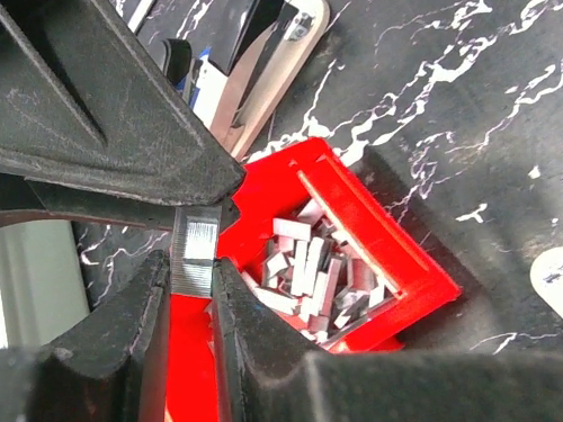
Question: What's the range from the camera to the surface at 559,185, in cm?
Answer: 25.8

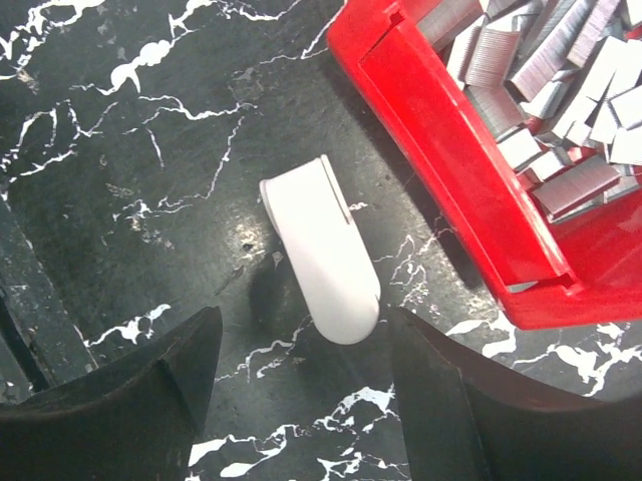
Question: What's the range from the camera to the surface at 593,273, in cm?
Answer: 13.4

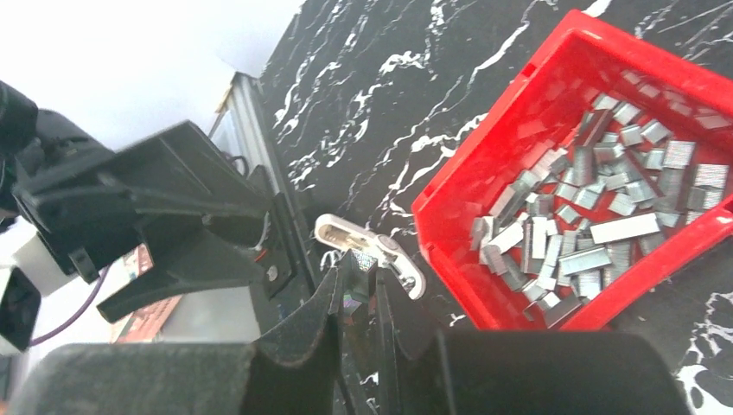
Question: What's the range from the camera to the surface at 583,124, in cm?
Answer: 24.7

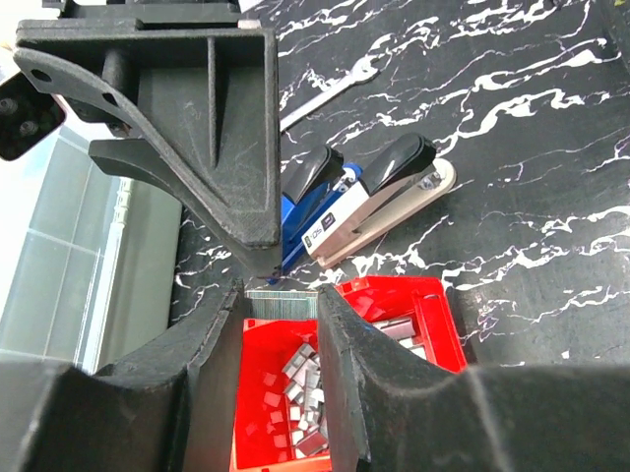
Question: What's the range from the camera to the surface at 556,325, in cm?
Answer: 31.1

